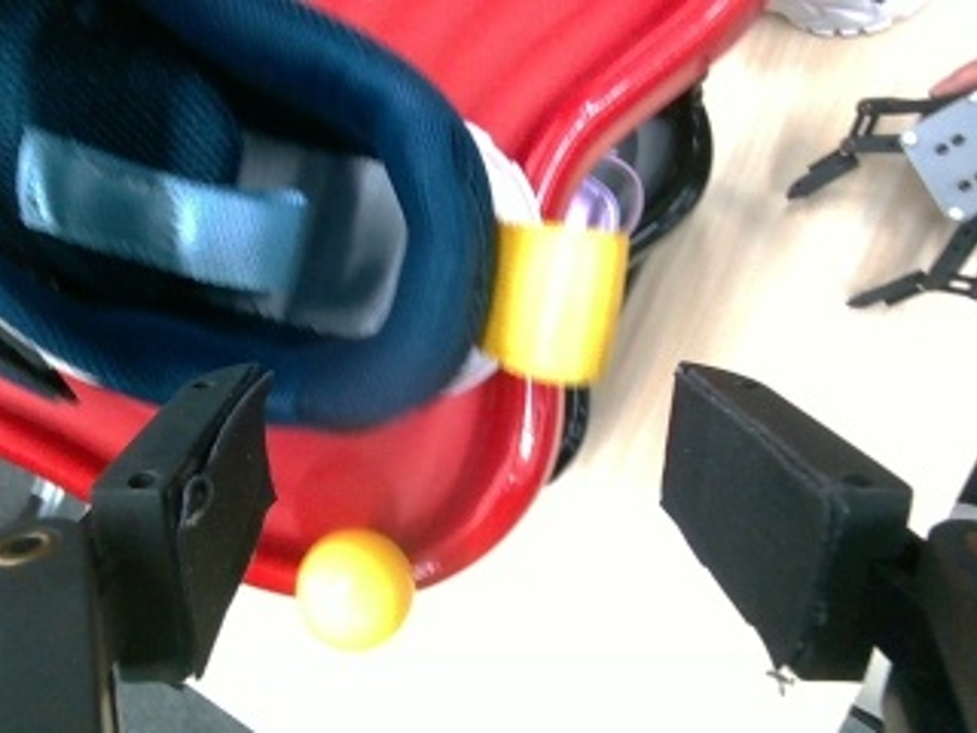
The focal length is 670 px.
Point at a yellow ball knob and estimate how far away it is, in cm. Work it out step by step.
Position in the image: (355, 587)
Edge pixels: (355, 529), (355, 652)
Span in the image = 652 - 529 = 123 px
Real span ~ 3.0 cm
Depth = focal length * real span / span in the image = 670 * 3.0 / 123 = 16.3 cm
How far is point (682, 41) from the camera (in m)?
0.180
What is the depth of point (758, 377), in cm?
45.4
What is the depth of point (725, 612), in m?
0.455
